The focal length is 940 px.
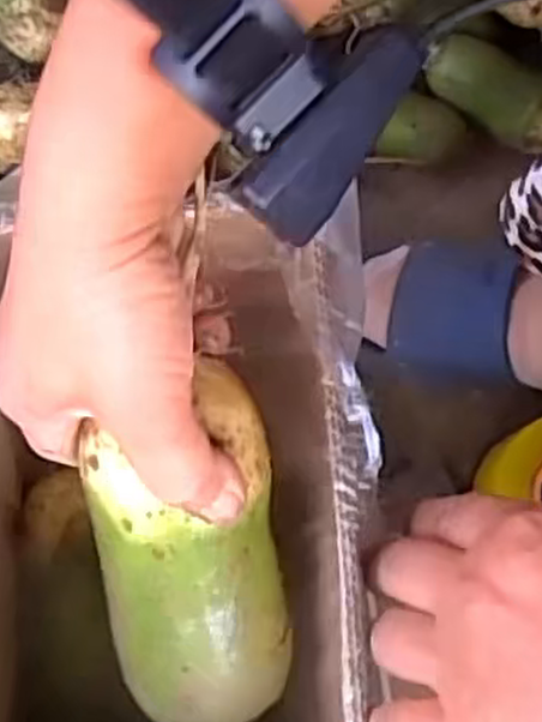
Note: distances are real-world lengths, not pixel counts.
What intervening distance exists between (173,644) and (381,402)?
1.218 feet

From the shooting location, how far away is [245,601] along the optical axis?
34.0 centimetres

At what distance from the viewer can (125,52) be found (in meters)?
0.243

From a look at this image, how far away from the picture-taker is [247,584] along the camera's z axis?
340 mm

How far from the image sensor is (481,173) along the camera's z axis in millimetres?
730

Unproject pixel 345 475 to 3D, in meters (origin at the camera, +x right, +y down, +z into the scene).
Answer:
(0.026, 0.040, 0.338)

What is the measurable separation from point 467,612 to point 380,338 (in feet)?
1.361

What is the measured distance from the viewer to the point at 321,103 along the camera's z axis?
28.2 centimetres

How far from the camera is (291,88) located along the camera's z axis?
0.916 ft

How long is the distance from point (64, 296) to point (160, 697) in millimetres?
163

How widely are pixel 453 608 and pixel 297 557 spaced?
0.115m

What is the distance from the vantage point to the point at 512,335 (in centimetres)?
66.1

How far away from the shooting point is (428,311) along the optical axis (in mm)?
684

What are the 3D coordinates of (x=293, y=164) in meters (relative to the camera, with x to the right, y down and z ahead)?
(0.006, -0.060, 0.286)

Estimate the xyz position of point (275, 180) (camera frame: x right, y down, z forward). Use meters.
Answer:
(0.001, -0.055, 0.285)

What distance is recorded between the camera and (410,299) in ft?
2.257

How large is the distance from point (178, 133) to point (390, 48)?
2.86 inches

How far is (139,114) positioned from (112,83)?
0.011m
